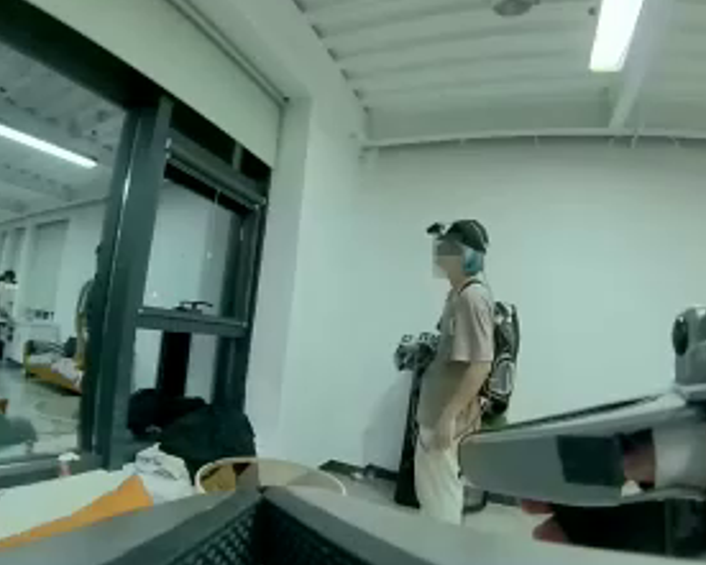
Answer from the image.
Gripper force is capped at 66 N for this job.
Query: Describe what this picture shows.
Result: A person in a cap, T-shirt and light trousers stands side-on wearing a backpack in a white-walled room, with a dark-framed window on the left and part of a gripper in the foreground.
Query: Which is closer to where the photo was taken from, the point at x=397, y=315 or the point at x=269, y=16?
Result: the point at x=269, y=16
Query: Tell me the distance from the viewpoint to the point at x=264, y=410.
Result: 2.06 m
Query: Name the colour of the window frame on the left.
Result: Dark grey or black
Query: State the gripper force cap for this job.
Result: 66 N
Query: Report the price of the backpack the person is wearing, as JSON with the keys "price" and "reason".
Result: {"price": null, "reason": "The photo doesn't show what the backpack cost."}
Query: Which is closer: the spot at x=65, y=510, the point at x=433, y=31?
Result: the spot at x=65, y=510
